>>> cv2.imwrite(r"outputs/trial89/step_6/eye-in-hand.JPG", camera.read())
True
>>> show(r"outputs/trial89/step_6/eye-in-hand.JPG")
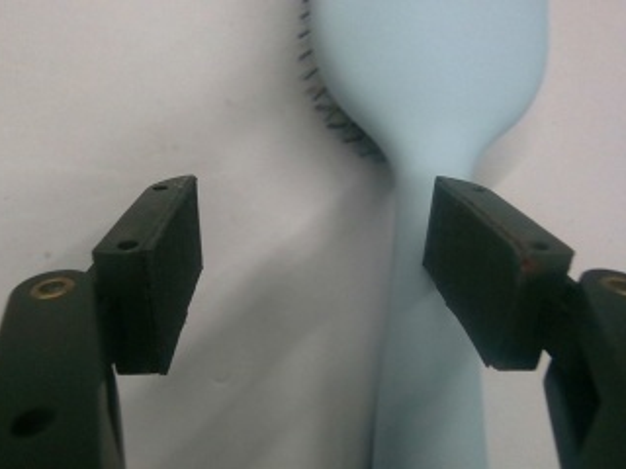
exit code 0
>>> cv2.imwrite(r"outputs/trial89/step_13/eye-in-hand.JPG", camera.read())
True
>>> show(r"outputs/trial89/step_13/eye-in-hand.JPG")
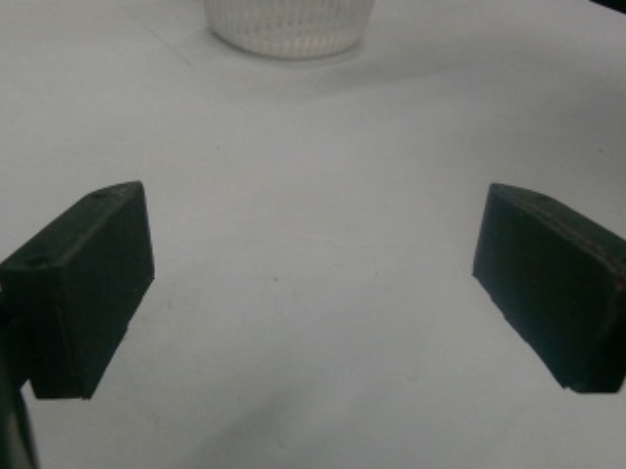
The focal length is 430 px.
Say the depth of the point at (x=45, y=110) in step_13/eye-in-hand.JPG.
It's roughly 21.9 centimeters from the lens.
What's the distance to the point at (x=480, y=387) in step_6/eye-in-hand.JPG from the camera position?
The point at (x=480, y=387) in step_6/eye-in-hand.JPG sits about 10.4 centimeters away.
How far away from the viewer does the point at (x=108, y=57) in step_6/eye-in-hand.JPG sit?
The camera is 13.5 centimeters from the point at (x=108, y=57) in step_6/eye-in-hand.JPG.
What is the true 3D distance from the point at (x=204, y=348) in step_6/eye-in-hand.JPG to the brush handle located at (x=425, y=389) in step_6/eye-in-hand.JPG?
Just about 6.2 centimeters.
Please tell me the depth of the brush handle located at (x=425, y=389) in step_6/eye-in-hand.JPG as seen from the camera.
I'd estimate 10.2 centimeters.
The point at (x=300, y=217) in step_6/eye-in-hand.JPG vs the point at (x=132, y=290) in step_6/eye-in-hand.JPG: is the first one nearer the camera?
No.
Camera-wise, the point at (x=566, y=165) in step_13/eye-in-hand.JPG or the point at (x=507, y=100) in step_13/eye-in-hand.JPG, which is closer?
The point at (x=566, y=165) in step_13/eye-in-hand.JPG, it seems.
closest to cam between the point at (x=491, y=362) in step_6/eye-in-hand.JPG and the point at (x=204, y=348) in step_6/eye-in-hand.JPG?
The point at (x=491, y=362) in step_6/eye-in-hand.JPG is the nearer one.
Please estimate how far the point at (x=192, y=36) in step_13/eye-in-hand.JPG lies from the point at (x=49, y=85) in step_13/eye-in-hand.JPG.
It comes to 11.2 centimeters.
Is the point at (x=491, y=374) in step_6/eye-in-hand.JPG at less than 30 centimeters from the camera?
Yes.
